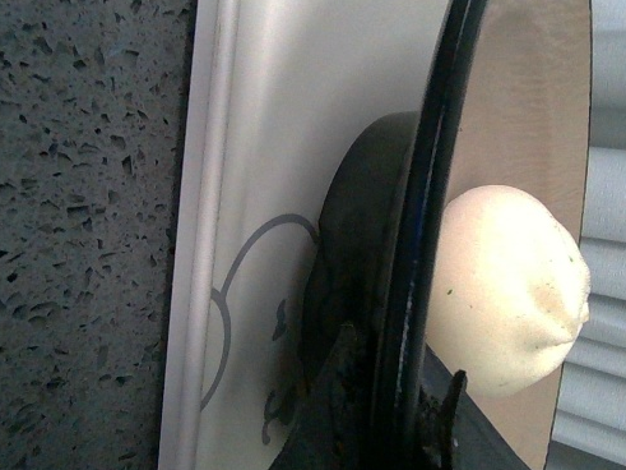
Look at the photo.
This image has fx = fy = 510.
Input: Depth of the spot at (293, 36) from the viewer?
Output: Its depth is about 0.118 m.
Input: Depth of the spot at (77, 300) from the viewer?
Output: Its depth is about 0.087 m.
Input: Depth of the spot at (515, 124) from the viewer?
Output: Its depth is about 0.178 m.
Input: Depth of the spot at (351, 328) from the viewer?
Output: Its depth is about 0.093 m.
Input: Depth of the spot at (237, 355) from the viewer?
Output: Its depth is about 0.120 m.
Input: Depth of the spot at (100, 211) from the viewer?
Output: Its depth is about 0.088 m.
